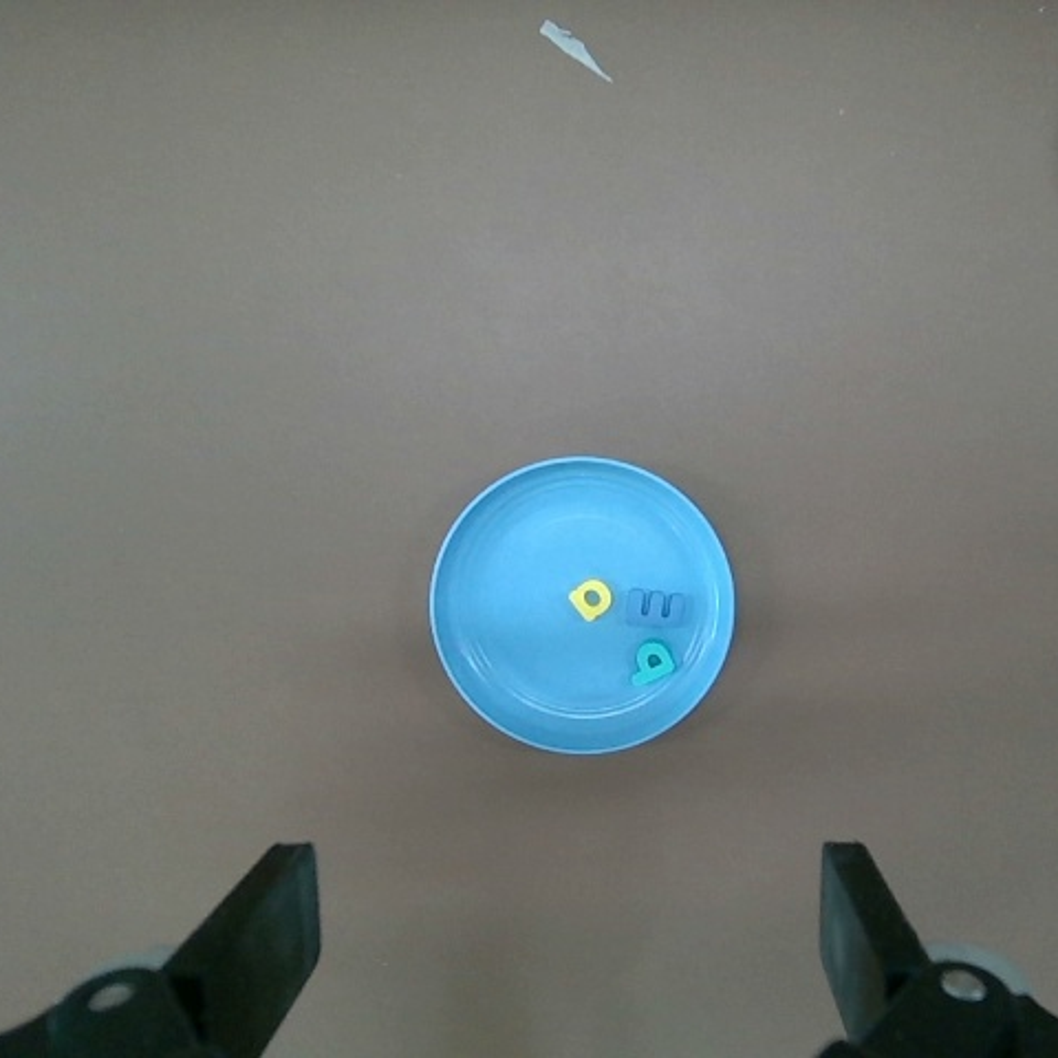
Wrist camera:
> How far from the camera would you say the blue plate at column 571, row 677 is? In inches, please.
22.8
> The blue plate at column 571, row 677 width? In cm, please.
19.5
